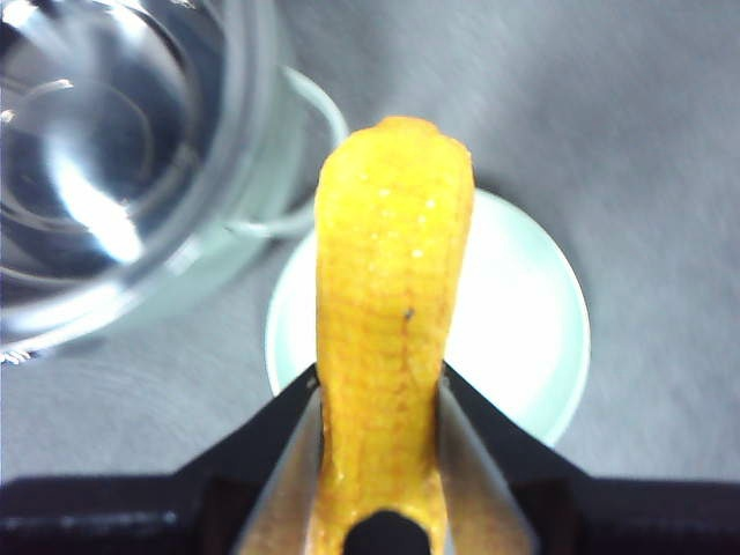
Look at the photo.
(1) How far is the corn at pixel (393, 313) from me, looking through this camera?
Solution: 0.102 meters.
(2) camera to the spot at pixel (275, 96) distance pls
Solution: 0.203 meters.
(3) I'd like to know how much farther the spot at pixel (589, 42) is than the spot at pixel (438, 226) from where the camera is.
Solution: 0.247 meters.
(4) Next, the distance between the plate at pixel (520, 325) and the spot at pixel (238, 323).
Solution: 0.187 meters.
(5) what is distance of the plate at pixel (520, 325) to the camera
Solution: 0.349 meters.
